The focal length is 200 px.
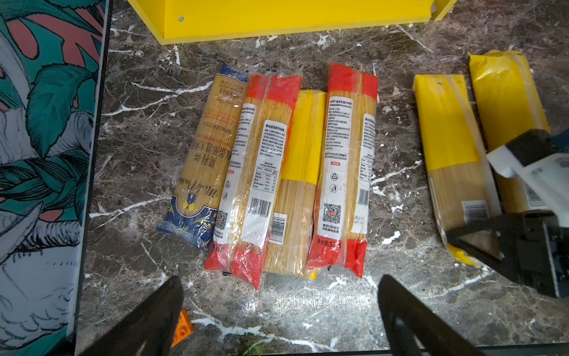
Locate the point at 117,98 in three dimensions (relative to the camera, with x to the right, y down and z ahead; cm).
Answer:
(-28.5, -12.2, 35.1)

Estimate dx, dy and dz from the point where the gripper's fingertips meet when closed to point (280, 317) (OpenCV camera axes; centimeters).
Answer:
(0.1, 14.4, 19.0)

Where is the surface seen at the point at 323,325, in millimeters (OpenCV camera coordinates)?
(62, 202, 282)

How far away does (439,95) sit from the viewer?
0.309 m

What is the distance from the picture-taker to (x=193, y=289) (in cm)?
29.5

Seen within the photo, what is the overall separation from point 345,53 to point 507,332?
0.455 m

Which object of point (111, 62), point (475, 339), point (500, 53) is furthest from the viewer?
point (111, 62)

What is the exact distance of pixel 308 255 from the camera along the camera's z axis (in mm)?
267

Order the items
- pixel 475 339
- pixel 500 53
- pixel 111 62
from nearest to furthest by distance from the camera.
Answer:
pixel 475 339 → pixel 500 53 → pixel 111 62

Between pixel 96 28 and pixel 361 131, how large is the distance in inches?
22.20

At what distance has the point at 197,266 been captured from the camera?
300 millimetres

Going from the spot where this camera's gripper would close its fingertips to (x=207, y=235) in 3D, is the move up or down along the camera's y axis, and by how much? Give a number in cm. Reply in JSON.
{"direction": "down", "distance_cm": 3.2}

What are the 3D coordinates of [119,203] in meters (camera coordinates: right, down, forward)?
(-0.256, 0.047, 0.320)

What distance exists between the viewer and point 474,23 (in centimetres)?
35.6

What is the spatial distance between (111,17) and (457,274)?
0.718 metres

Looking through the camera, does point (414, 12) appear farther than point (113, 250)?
Yes

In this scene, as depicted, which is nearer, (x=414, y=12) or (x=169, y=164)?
(x=169, y=164)

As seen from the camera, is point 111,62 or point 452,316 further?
point 111,62

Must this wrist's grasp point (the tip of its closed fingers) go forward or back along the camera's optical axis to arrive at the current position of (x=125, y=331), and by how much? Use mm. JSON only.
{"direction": "back", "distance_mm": 32}

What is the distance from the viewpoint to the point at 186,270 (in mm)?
299

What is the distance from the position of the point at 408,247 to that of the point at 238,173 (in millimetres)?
270

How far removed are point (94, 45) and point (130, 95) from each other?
0.569 feet

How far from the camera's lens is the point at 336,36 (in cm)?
36.0

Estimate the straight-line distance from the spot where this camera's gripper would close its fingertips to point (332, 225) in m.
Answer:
0.182

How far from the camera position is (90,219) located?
1.037 feet

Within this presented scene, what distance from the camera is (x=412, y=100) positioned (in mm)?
335

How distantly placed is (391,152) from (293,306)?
267 millimetres
